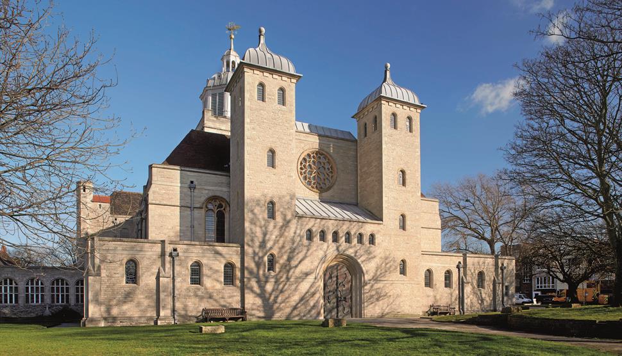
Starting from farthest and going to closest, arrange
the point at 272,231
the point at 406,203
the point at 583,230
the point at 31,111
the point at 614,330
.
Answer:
the point at 406,203 → the point at 272,231 → the point at 583,230 → the point at 614,330 → the point at 31,111

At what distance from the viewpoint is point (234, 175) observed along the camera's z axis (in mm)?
29625

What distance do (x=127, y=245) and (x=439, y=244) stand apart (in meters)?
23.6

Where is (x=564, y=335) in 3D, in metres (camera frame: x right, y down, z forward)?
(9.10, 5.67, 17.44)

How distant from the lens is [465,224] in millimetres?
46125

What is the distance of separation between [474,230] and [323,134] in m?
20.2

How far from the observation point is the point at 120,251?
78.6 ft

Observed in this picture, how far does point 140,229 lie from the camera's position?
33062 mm

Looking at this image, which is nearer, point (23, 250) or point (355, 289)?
point (23, 250)

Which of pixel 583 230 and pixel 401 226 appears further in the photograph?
pixel 401 226

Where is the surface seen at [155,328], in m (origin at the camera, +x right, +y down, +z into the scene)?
(-6.32, 6.11, 19.75)

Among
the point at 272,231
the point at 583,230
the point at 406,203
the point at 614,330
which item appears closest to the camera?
the point at 614,330

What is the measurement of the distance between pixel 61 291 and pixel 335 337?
97.0ft

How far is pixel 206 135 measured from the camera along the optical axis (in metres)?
33.8

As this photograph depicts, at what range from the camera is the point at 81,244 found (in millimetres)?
10844

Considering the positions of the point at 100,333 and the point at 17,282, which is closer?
the point at 100,333

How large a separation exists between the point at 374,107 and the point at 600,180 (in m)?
16.4

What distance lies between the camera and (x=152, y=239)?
1080 inches

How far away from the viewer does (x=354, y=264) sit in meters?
30.4

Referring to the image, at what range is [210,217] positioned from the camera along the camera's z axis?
29.8 meters

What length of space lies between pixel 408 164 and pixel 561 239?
12733mm

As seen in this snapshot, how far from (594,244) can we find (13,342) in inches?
941

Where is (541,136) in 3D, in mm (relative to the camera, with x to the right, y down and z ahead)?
(10394, -1894, 21922)
